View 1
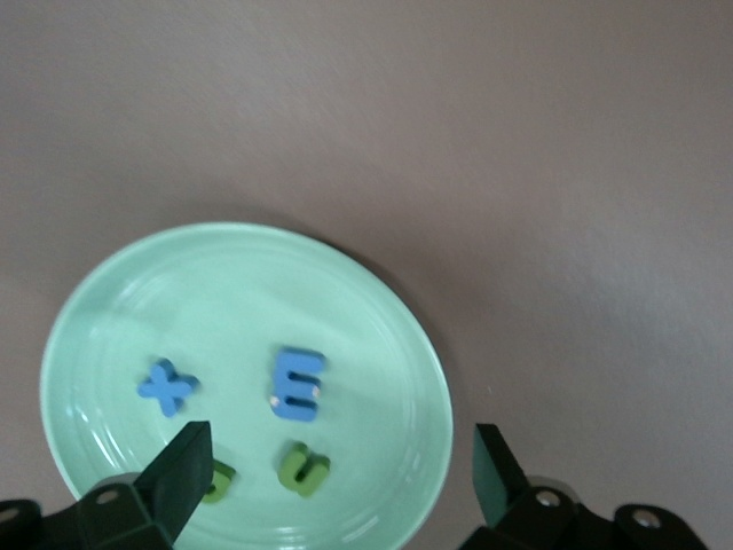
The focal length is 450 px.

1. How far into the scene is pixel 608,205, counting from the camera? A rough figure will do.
21 cm
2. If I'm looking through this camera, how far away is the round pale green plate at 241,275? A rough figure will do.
22 cm
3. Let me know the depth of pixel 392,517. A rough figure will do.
23 cm
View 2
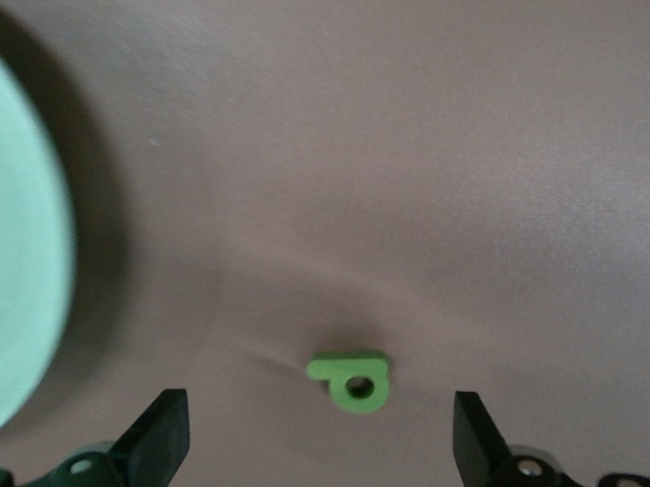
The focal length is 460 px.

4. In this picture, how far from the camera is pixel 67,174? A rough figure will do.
18 cm
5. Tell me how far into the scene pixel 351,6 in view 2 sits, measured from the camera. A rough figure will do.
16 cm
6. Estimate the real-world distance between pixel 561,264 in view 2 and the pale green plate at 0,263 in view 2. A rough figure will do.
22 cm
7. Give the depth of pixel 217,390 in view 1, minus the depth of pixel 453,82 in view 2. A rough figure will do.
7 cm
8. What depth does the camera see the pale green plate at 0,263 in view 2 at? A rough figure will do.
19 cm
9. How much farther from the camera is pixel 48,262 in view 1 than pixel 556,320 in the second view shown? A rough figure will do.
4 cm
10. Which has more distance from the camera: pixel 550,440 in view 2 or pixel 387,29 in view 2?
pixel 550,440 in view 2
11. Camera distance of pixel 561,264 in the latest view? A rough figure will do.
18 cm
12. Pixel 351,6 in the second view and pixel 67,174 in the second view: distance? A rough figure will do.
12 cm
